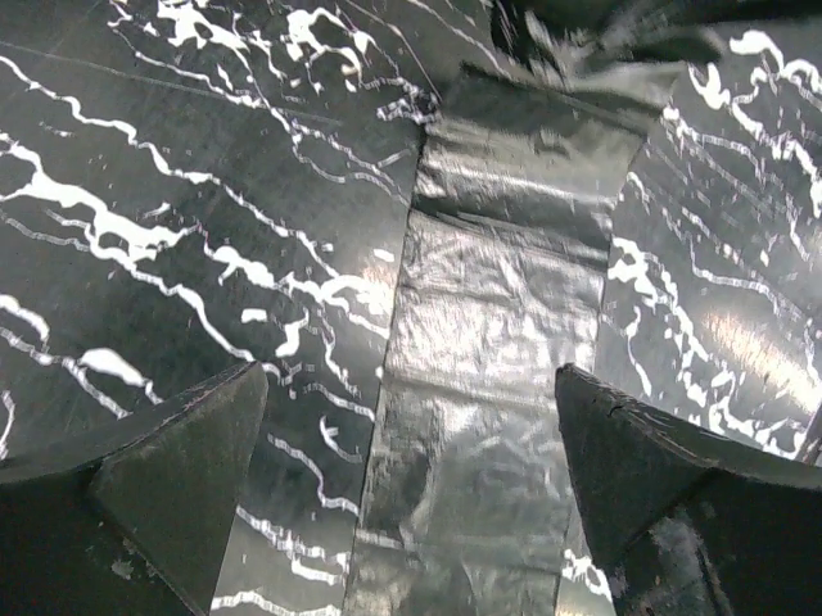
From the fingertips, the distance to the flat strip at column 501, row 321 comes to 129 mm.
